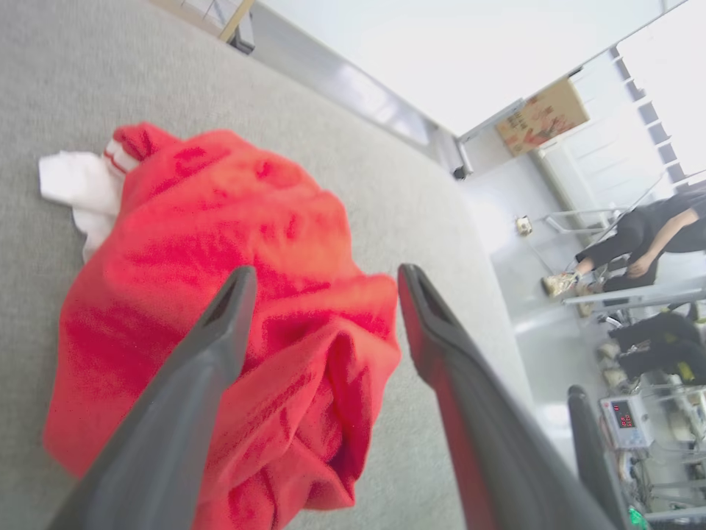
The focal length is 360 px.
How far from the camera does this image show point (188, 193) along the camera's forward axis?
0.582 feet

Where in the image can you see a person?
[682, 227]

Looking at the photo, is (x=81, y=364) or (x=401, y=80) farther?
(x=401, y=80)

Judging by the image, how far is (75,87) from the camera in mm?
176

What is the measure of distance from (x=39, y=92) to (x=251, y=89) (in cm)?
16.6

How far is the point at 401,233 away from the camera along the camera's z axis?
0.407 meters

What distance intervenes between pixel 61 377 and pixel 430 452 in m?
0.298

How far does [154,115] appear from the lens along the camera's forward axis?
20.9 cm

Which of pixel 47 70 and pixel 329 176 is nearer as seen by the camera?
pixel 47 70

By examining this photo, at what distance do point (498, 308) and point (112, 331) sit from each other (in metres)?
0.524

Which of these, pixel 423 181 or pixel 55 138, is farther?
pixel 423 181

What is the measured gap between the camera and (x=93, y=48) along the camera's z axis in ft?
0.630

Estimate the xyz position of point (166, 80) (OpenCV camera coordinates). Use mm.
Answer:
(-128, -127, 227)

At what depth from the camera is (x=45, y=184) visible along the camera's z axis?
0.152 meters

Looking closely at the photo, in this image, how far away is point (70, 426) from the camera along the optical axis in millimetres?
126

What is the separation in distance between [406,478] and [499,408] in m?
0.269

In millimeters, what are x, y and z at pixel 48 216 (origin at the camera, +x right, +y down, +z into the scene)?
(-142, -22, 150)

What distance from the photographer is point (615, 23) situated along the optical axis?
1.162m
